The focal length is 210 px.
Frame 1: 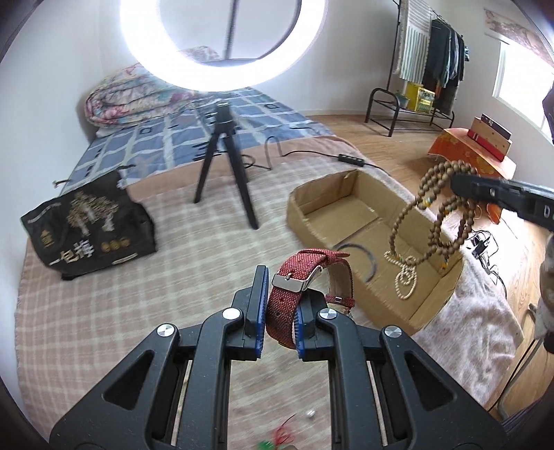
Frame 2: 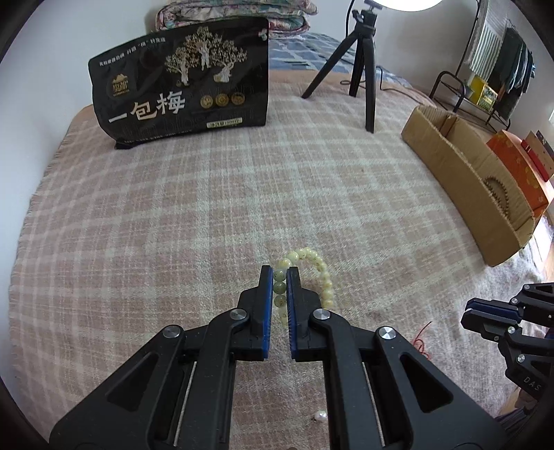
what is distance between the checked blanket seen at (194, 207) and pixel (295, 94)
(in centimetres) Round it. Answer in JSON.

{"value_cm": 28}

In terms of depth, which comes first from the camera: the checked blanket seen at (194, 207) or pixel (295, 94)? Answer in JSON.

{"value": "checked blanket seen at (194, 207)"}

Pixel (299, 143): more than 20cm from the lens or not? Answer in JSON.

{"value": true}

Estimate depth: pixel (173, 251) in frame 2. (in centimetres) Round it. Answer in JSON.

{"value_cm": 17}

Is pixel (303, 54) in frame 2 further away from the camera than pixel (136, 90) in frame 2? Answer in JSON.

{"value": true}

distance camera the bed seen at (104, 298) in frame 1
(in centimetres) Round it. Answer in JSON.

{"value_cm": 23}

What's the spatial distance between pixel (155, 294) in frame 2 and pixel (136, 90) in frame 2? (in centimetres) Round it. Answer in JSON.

{"value_cm": 24}

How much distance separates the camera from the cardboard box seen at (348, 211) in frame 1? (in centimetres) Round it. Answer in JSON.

{"value_cm": 37}

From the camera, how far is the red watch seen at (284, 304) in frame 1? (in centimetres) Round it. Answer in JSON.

{"value_cm": 9}

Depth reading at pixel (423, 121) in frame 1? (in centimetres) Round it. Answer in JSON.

{"value_cm": 216}

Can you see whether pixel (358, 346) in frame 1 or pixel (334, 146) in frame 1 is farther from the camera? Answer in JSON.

{"value": "pixel (334, 146) in frame 1"}

